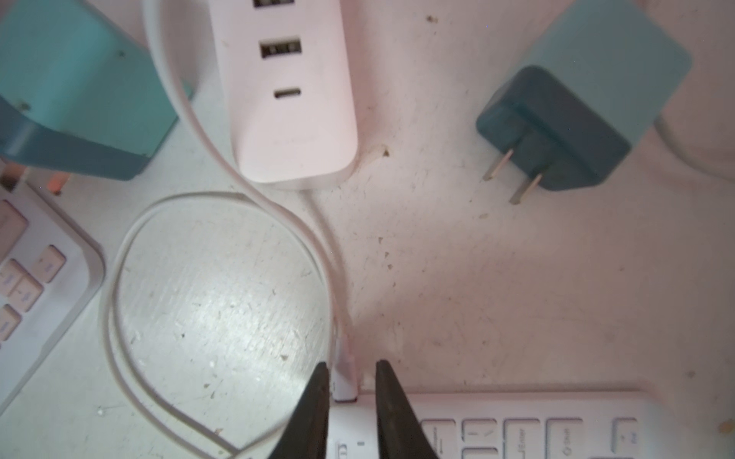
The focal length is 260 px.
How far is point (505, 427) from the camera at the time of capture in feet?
0.357

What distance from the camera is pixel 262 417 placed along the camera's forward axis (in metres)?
0.116

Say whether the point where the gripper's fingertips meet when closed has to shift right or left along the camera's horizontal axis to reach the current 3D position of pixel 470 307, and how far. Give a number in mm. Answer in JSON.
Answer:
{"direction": "right", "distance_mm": 48}

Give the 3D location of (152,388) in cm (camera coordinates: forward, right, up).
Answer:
(11.7, -9.2, -6.8)

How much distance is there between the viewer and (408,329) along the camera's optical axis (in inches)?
4.37

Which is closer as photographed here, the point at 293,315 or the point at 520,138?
the point at 520,138

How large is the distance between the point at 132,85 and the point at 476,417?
0.177 m

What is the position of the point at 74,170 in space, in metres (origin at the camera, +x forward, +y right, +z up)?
(0.088, -0.097, 0.019)

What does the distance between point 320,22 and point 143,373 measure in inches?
6.06

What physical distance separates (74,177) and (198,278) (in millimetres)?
68

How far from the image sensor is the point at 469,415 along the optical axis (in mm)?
109

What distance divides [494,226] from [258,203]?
10.0 cm

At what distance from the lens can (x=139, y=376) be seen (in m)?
0.117

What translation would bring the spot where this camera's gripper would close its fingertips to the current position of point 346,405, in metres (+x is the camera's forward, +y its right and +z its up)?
(0.015, -0.005, -0.020)

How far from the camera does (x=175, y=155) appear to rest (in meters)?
0.110

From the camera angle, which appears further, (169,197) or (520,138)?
(169,197)

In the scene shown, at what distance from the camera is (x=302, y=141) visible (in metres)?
0.086

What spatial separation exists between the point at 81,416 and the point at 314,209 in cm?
14.2

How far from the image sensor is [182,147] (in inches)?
4.34

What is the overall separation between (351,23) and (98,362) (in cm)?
17.8

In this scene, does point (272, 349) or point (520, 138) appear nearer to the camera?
point (520, 138)

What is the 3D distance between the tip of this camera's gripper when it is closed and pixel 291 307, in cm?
3.8

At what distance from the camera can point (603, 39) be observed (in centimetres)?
7.8

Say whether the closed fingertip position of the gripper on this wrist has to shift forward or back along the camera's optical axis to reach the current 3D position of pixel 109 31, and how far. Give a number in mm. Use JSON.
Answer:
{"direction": "back", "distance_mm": 20}

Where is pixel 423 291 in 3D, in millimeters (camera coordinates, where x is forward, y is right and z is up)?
(110, 29, -25)
